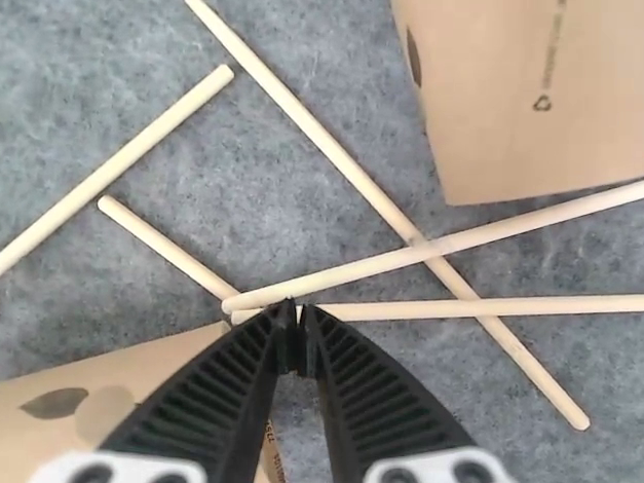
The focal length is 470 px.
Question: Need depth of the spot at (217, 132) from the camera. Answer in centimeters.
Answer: 16 cm

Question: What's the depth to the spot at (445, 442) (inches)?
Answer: 3 in

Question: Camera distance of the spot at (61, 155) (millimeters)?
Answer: 159 mm

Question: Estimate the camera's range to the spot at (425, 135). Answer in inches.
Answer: 6 in

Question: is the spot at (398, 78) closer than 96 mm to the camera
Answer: No

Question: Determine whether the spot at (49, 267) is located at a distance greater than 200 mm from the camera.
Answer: No

